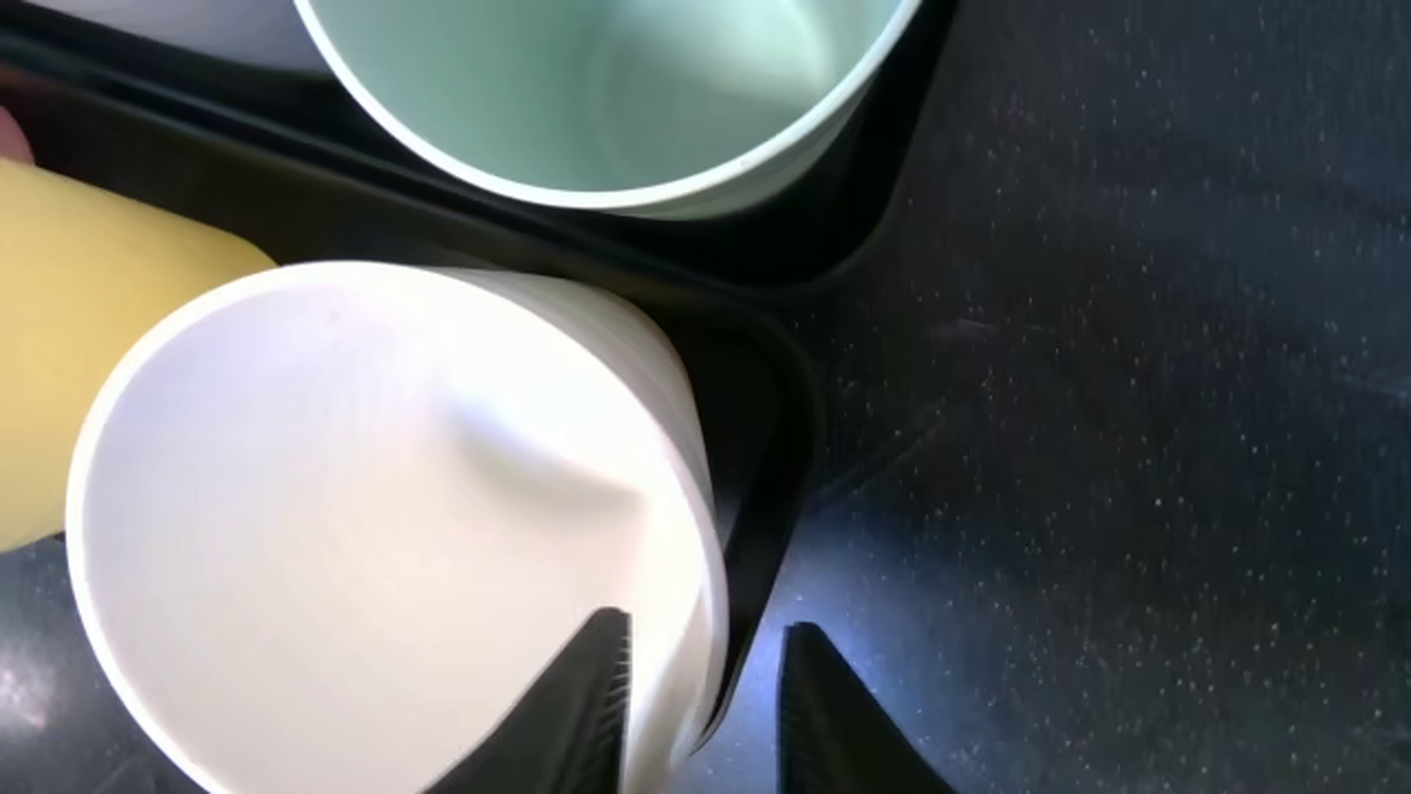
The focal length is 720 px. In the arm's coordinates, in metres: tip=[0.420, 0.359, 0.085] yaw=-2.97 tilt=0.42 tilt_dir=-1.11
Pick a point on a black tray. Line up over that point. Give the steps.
Black tray: pixel (772, 245)
Where the gripper would land: (742, 513)
Offset right in the picture: about 0.005 m
Offset up in the picture: about 0.059 m
Picture right, in the arm's axes = (cos(yaw), sin(yaw)) = (cos(-2.97), sin(-2.97)) = (-0.985, -0.171)
Picture up, in the arm's axes = (-sin(yaw), cos(yaw)) = (0.171, -0.985)
Move = offset right * picture right + offset up * picture up = 0.005 * (-0.985, -0.171) + 0.059 * (0.171, -0.985) = (0.005, -0.059) m
New position = tip + move = (0.420, 0.359) + (0.005, -0.059) = (0.425, 0.300) m
Length of the move = sqrt(0.005^2 + (-0.059)^2) = 0.059 m
Already lined up (within 0.02 m)? 0.059 >= 0.02, so no
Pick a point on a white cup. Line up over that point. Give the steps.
White cup: pixel (389, 475)
Where the gripper would land: (742, 513)
Offset right in the picture: about -0.063 m
Offset up in the picture: about 0.012 m
Picture right, in the arm's axes = (cos(yaw), sin(yaw)) = (cos(-2.97), sin(-2.97)) = (-0.985, -0.171)
Picture up, in the arm's axes = (-sin(yaw), cos(yaw)) = (0.171, -0.985)
Move = offset right * picture right + offset up * picture up = -0.063 * (-0.985, -0.171) + 0.012 * (0.171, -0.985) = (0.064, -0.001) m
New position = tip + move = (0.420, 0.359) + (0.064, -0.001) = (0.484, 0.358) m
Length of the move = sqrt(0.064^2 + (-0.001)^2) = 0.064 m
Already lined up (within 0.02 m)? 0.064 >= 0.02, so no
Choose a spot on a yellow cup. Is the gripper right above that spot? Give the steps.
Yellow cup: pixel (111, 261)
Where the gripper would land: (742, 513)
Offset right in the picture: about -0.101 m
Offset up in the picture: about 0.049 m
Picture right, in the arm's axes = (cos(yaw), sin(yaw)) = (cos(-2.97), sin(-2.97)) = (-0.985, -0.171)
Picture up, in the arm's axes = (-sin(yaw), cos(yaw)) = (0.171, -0.985)
Move = offset right * picture right + offset up * picture up = -0.101 * (-0.985, -0.171) + 0.049 * (0.171, -0.985) = (0.108, -0.031) m
New position = tip + move = (0.420, 0.359) + (0.108, -0.031) = (0.528, 0.328) m
Length of the move = sqrt(0.108^2 + (-0.031)^2) = 0.112 m
Lined up (within 0.02 m)? 0.112 >= 0.02, so no
